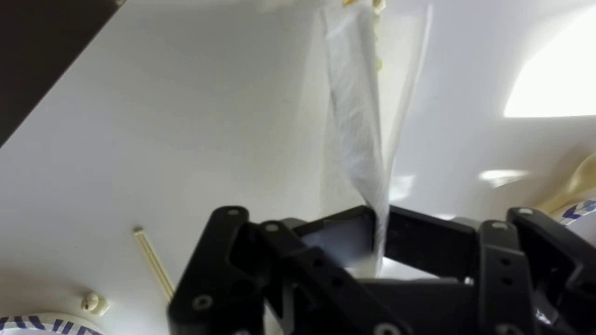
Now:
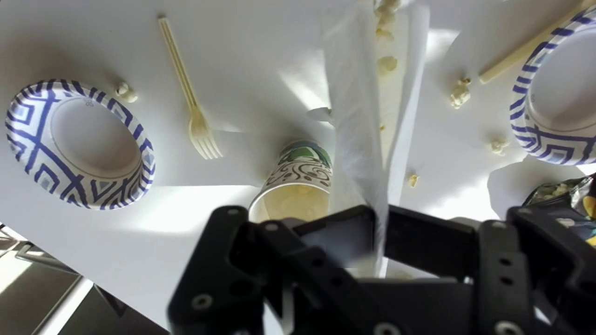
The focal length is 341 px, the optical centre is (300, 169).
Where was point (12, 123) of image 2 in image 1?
out of view
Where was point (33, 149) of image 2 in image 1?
out of view
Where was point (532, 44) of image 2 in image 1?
hidden
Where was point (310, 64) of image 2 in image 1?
hidden
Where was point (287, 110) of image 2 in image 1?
hidden
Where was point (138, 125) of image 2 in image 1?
out of view
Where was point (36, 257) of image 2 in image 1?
out of view
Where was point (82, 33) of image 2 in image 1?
[40, 252]
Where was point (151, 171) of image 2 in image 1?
out of view
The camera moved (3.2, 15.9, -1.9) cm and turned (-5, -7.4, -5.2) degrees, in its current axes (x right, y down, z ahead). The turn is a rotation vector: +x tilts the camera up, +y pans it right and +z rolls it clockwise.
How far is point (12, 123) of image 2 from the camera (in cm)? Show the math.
Match in image 1: out of view, so can't triangulate
Depth ≈ 34.9 cm
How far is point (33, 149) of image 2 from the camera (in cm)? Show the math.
Match in image 1: out of view, so can't triangulate
Depth ≈ 37.8 cm
